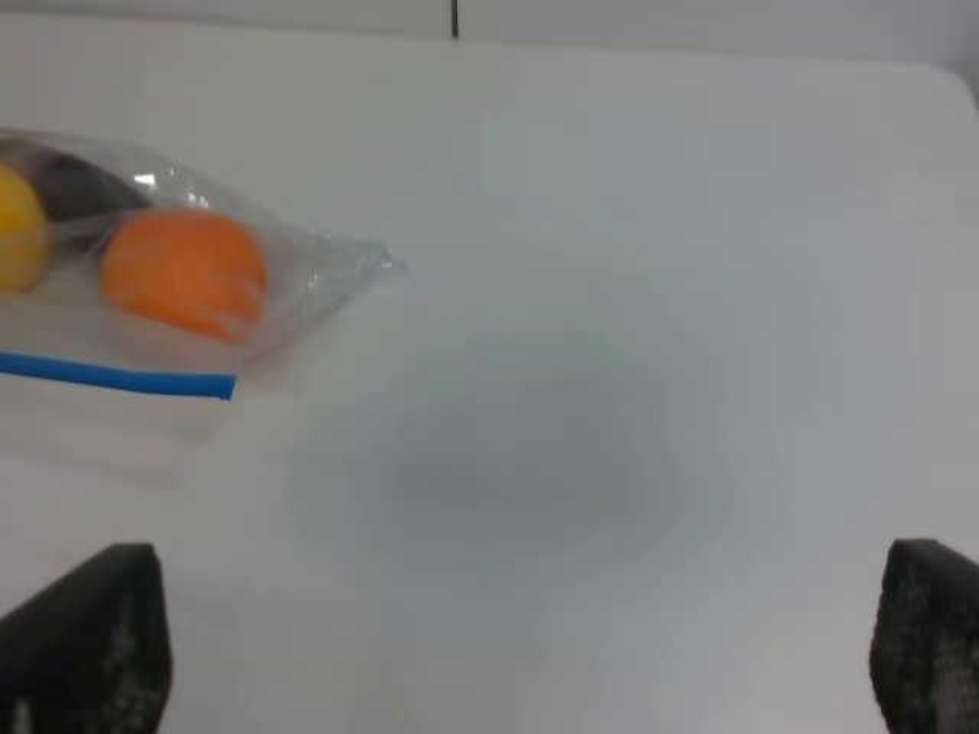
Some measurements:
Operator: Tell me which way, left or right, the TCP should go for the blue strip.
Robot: Left!
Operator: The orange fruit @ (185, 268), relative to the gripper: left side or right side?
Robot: Left, I think.
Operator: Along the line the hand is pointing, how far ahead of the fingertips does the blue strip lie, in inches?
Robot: I'd say 10.2 inches.
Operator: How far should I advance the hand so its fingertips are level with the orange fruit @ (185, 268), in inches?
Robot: Close to 13.3 inches.
